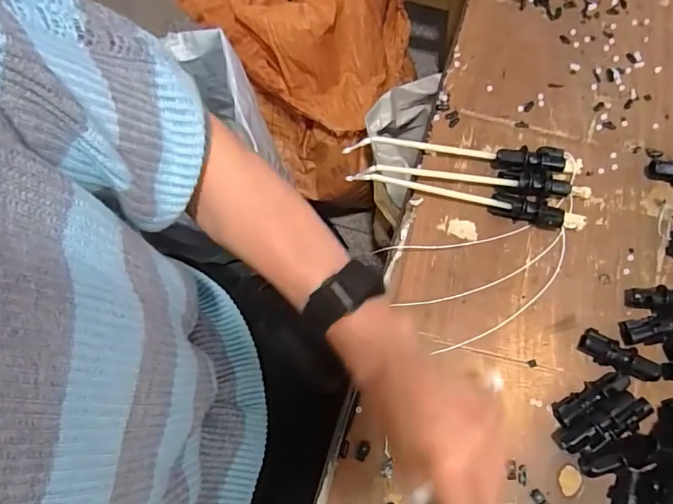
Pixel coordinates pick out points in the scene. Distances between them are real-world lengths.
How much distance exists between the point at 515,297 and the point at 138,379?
12.33 inches

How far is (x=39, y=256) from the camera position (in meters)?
0.205

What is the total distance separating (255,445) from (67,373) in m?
0.195

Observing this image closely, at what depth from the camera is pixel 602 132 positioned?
1.504 ft

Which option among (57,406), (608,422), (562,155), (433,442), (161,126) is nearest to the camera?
(57,406)

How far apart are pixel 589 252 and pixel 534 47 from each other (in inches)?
8.96

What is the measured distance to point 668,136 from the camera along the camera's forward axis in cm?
45.1

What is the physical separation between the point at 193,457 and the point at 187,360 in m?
0.073

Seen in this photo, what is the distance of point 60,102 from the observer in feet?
0.724

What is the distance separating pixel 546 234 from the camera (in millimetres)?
430

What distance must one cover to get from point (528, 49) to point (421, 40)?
3.009ft

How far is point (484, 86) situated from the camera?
487 millimetres

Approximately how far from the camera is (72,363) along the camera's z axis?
0.203 m

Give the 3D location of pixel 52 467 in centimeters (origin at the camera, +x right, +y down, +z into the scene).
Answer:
(-11.1, 8.6, 19.3)

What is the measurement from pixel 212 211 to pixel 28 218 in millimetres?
119

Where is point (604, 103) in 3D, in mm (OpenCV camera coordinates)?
(272, -150, 469)

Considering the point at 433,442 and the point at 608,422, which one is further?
the point at 608,422

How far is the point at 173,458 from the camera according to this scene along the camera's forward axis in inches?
10.68

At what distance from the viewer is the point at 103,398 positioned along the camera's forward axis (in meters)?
0.214

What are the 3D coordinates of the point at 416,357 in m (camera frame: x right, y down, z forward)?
(0.050, 0.066, 0.287)

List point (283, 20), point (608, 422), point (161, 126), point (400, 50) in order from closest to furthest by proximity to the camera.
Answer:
point (161, 126)
point (608, 422)
point (283, 20)
point (400, 50)

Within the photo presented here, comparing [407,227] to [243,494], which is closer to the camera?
[243,494]
